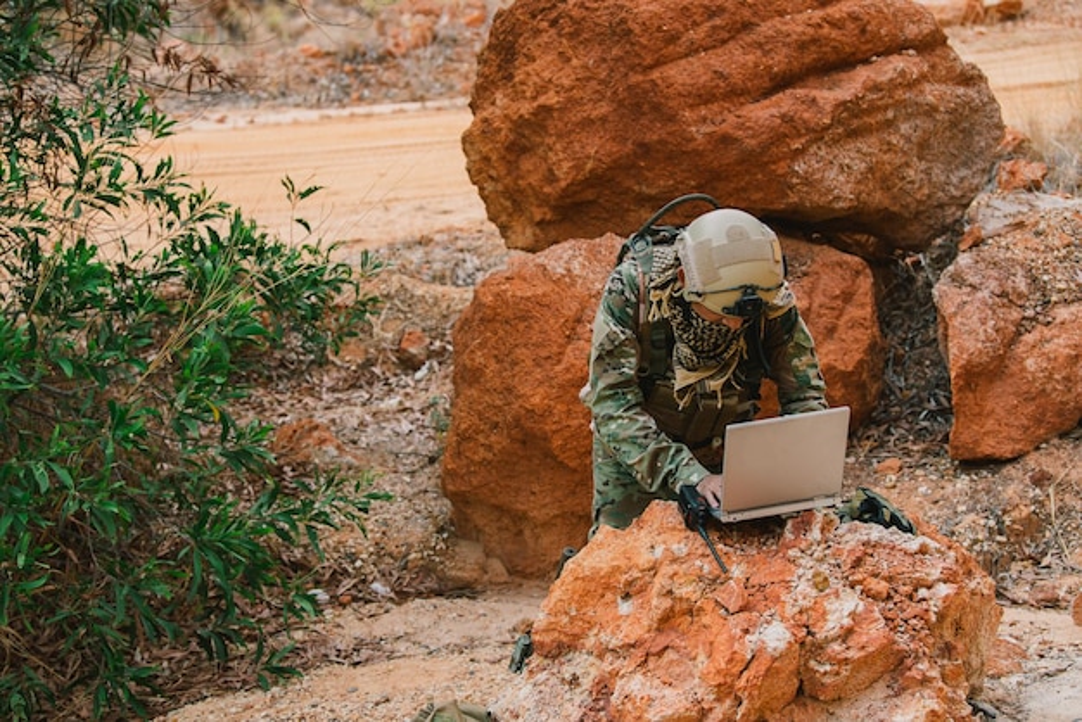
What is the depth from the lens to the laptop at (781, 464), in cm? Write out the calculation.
Opposite edges: (714, 515), (849, 407)
Physical size across the line of sight ≈ 37.1 cm
Apparent size = √((849 − 714)² + (515 − 407)²) = 173 px
Focal length ≈ 1450 px
Depth = focal length × physical size / apparent size = 1450 × 37.1 / 173 = 311.0 cm
